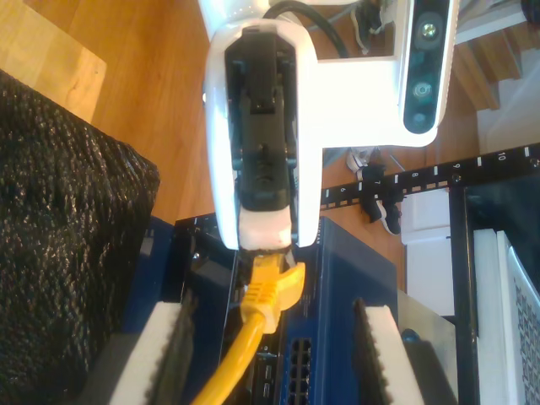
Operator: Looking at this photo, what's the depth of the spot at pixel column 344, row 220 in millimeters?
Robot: 2961
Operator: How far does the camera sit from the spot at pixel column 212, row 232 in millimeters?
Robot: 773
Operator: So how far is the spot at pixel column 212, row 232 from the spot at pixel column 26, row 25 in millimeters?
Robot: 374
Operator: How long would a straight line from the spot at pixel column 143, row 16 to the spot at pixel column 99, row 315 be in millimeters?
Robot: 1823
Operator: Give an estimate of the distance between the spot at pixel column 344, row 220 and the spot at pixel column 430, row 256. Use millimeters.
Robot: 846
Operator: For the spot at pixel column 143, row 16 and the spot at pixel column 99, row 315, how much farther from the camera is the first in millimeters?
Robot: 1549
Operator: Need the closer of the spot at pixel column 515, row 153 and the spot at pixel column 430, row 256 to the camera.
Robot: spot at pixel column 515, row 153
